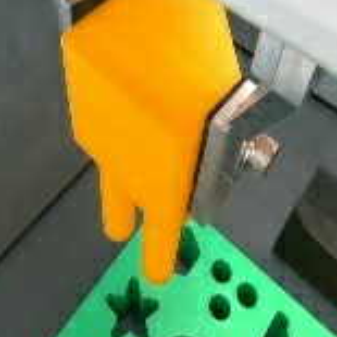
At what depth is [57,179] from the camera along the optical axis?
18.65 inches

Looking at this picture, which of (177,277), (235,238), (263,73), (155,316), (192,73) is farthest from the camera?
(235,238)

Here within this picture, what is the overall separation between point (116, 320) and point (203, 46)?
265mm

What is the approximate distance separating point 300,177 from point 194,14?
16.21 inches

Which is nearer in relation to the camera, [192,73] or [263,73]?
[263,73]

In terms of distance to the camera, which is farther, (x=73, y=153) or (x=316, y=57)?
(x=73, y=153)

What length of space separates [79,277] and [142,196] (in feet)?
0.997

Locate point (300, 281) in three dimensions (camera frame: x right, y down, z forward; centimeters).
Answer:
(16.2, 10.5, 43.5)

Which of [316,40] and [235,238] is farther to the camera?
[235,238]

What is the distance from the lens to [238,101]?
0.117 m

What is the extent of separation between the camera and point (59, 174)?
1.568 feet

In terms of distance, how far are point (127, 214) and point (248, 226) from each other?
1.022 ft

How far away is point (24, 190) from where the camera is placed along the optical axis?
46.5 cm

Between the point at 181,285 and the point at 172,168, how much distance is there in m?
0.264

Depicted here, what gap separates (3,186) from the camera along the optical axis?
46.5 centimetres

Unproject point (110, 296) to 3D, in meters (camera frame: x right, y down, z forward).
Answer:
(-0.063, 0.104, 0.355)

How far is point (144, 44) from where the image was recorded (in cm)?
13.3

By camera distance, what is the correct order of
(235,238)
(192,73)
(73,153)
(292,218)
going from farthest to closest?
(73,153) > (235,238) > (292,218) > (192,73)

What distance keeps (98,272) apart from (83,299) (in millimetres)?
32

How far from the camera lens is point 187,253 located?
0.426 m

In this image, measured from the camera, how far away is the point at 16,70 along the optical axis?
584 mm

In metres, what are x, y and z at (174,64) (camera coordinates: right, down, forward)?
(0.002, -0.028, 0.129)

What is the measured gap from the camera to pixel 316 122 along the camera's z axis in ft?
1.867
